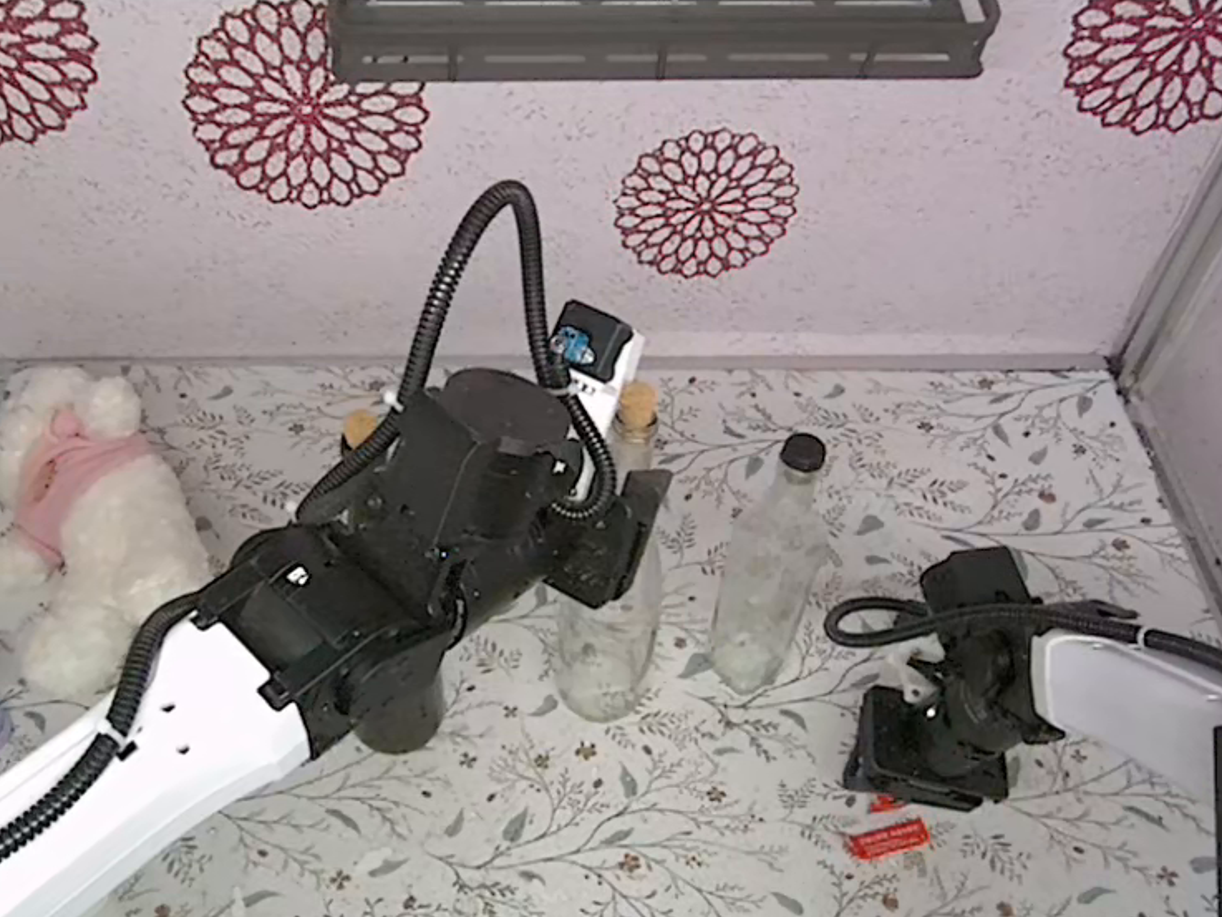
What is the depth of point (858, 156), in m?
1.108
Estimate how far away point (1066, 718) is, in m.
0.672
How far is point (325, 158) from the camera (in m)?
1.102
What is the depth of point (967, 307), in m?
1.246
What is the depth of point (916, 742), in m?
0.845
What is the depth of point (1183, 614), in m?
1.062
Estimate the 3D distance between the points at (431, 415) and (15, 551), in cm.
67.9
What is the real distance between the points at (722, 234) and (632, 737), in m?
0.492
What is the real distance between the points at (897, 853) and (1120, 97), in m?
0.668
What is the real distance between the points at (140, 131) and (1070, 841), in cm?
95.2
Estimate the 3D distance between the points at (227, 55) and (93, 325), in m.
0.346
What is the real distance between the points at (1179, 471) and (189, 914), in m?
1.011
